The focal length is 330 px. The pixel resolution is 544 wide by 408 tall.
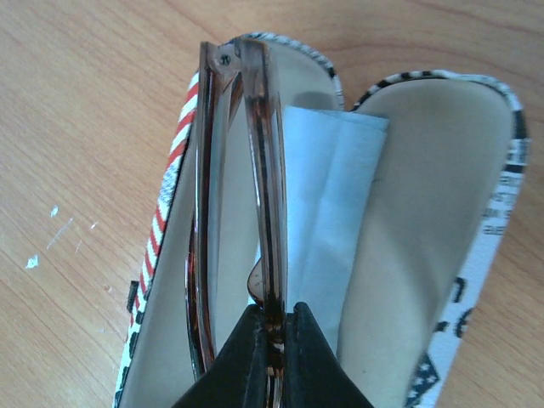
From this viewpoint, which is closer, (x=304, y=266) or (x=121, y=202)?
(x=304, y=266)

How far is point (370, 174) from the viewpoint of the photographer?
102mm

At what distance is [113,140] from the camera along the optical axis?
171 millimetres

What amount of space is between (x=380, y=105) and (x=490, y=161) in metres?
0.033

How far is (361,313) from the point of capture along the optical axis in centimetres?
10.7

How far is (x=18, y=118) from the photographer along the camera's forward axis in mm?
193

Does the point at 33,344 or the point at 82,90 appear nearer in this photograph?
the point at 82,90

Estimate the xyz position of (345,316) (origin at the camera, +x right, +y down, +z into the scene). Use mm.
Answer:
(24, 38, 109)

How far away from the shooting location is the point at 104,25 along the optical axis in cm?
16.6

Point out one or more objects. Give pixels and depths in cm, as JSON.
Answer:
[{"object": "open striped case", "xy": [425, 213], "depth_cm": 9.7}, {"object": "light blue cloth", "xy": [327, 188], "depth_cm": 10.5}, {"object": "sunglasses", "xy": [264, 170], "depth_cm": 8.2}]

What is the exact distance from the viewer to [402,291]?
101 millimetres

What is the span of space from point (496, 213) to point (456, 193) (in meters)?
0.012

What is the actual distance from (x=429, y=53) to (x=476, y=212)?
0.064 metres

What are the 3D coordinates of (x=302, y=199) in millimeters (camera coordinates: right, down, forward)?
(10, -1, 107)

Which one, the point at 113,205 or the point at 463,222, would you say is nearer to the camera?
the point at 463,222

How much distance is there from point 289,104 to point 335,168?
0.96 inches

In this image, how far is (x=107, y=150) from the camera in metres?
0.173

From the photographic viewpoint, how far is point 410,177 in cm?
9.8
